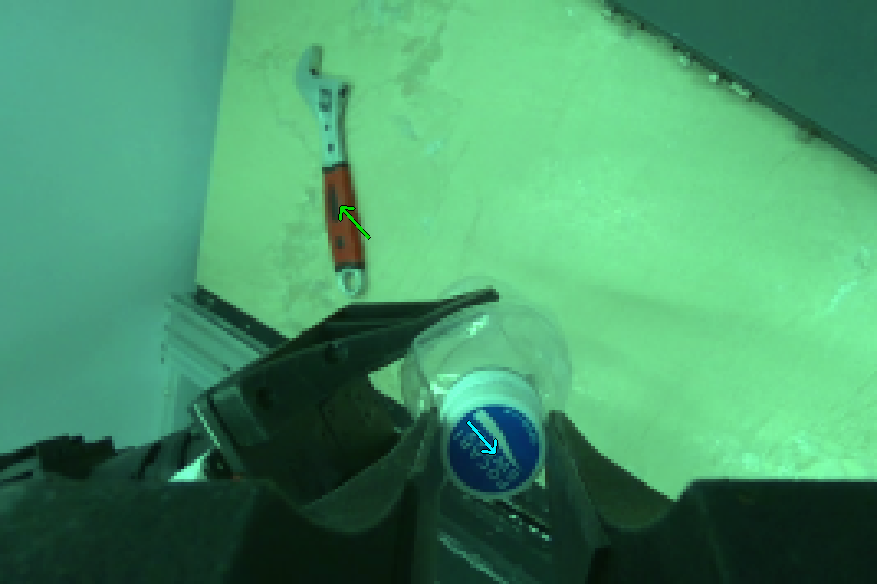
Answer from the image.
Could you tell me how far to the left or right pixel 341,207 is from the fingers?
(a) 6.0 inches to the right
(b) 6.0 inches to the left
(b) 6.0 inches to the left
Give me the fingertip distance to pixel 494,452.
0.8 inches
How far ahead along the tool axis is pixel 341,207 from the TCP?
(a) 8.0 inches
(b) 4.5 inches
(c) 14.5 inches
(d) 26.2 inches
(c) 14.5 inches
